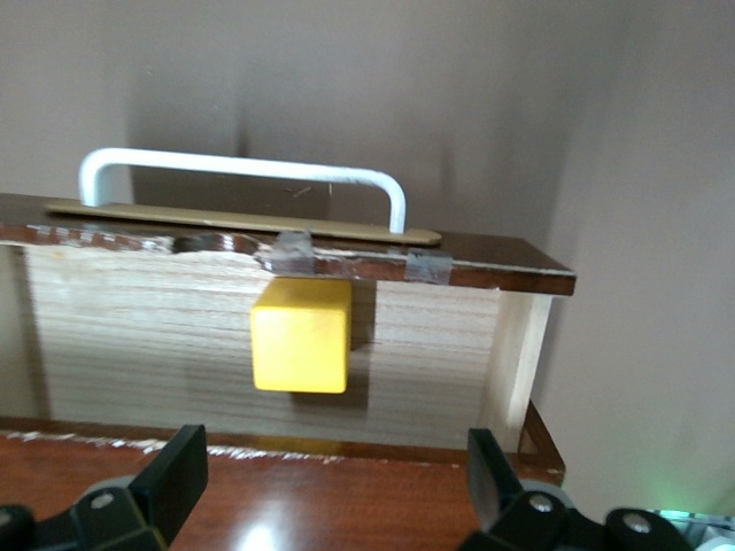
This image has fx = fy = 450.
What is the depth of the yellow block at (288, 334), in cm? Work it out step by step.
Real size ≈ 5.1 cm
Edges: (252, 333), (350, 336)
Size in the image = √((350 − 252)² + (336 − 333)²) = 98 px
Depth = focal length × real size ÷ size in the image = 450 × 5.1 ÷ 98 = 23.4 cm
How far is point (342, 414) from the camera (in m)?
0.30
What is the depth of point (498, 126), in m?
0.35
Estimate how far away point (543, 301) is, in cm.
21.8
